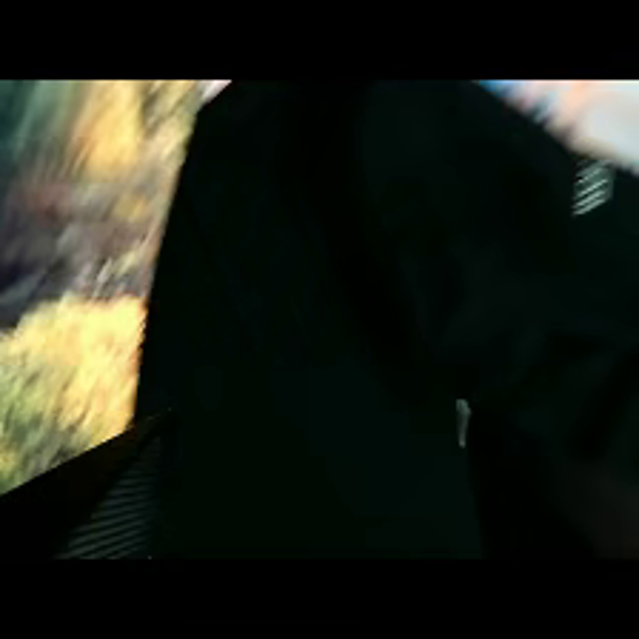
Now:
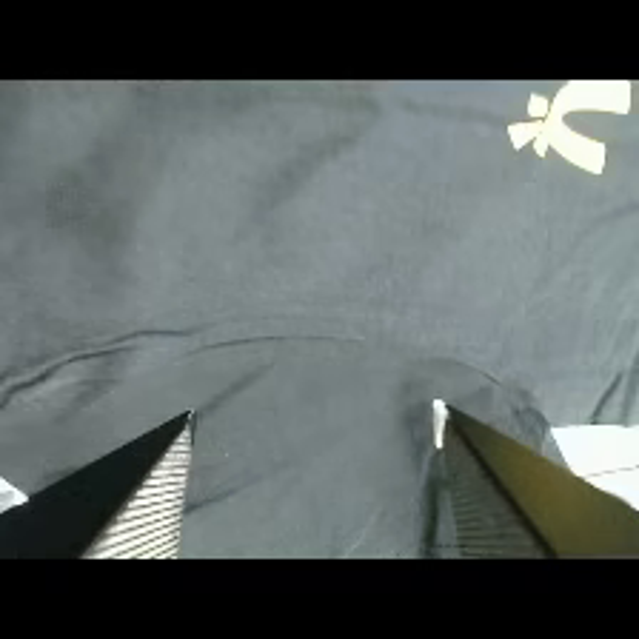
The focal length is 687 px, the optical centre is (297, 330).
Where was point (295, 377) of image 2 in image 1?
out of view
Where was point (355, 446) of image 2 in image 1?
out of view
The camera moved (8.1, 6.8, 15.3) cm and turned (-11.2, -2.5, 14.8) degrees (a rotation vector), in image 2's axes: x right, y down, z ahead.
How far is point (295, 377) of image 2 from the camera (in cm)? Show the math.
Match in image 1: out of view, so can't triangulate
Estimated depth ≈ 24.4 cm
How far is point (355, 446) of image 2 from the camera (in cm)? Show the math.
Match in image 1: out of view, so can't triangulate
Estimated depth ≈ 27.0 cm
